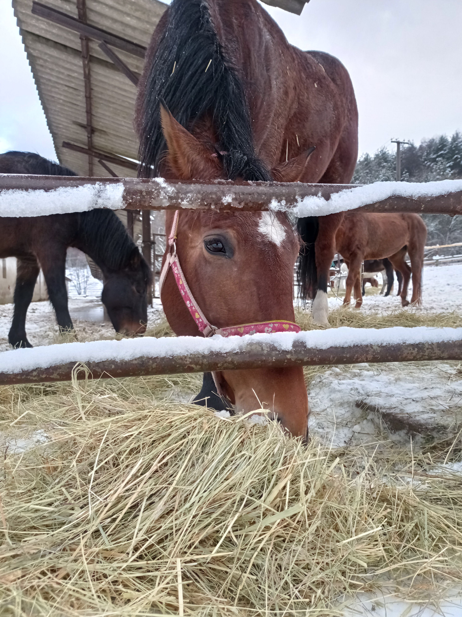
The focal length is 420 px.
**Next: the metal support beam at x=147, y=245 or the pink halter at x=196, y=308, which is closer to the camera?**
The pink halter

